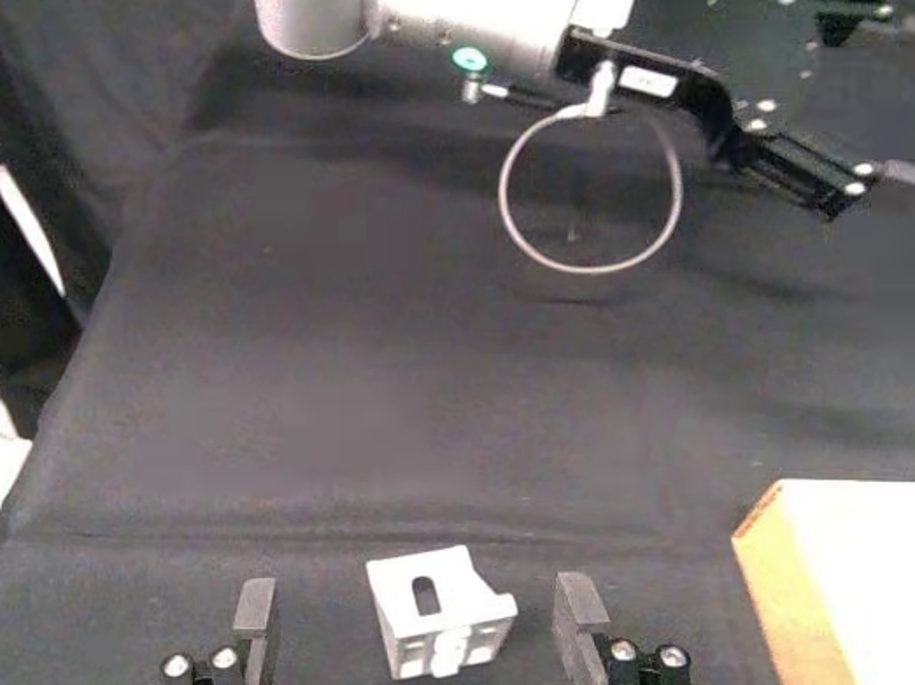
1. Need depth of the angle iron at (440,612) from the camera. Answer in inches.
It's roughly 7.8 inches from the lens.
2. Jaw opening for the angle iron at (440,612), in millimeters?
Maybe 39 millimeters.
